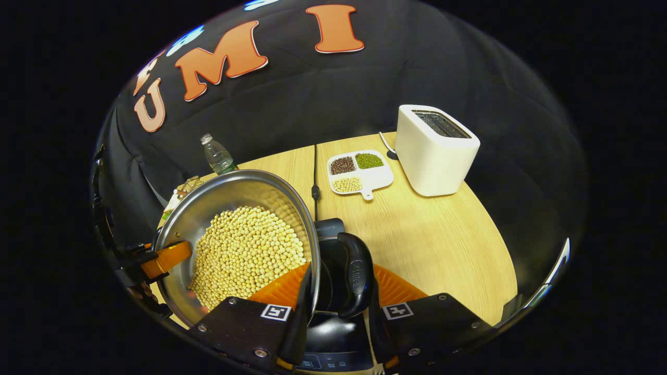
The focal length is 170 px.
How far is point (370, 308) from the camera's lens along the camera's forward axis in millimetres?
68

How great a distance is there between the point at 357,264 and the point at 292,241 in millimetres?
97

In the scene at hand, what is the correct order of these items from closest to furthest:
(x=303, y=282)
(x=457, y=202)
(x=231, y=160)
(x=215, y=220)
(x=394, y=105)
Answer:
(x=303, y=282) < (x=215, y=220) < (x=457, y=202) < (x=231, y=160) < (x=394, y=105)

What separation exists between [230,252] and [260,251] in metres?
0.053

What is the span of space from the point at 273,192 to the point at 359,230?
0.575ft

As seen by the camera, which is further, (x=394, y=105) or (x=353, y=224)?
(x=394, y=105)

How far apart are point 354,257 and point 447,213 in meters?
0.264

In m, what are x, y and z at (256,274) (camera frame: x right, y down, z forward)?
(-0.092, 0.111, 0.158)

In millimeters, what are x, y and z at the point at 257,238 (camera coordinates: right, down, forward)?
(-99, 69, 189)

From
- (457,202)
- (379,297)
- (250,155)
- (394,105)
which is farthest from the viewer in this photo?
(250,155)

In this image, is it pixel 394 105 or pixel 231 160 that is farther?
pixel 394 105

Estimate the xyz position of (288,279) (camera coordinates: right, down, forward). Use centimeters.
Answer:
(-3.4, 7.3, 10.3)

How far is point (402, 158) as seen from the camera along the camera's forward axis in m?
0.369

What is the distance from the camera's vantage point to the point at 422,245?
24.6cm

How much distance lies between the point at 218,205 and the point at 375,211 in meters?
0.279

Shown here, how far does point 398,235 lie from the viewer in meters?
0.269

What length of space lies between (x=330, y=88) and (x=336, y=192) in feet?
1.081

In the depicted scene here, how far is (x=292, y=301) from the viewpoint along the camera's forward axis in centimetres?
7.4

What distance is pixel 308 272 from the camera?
0.110 meters

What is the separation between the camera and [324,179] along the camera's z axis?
397 mm

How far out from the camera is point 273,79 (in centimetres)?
33.0

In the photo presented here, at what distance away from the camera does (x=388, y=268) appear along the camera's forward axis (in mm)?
232
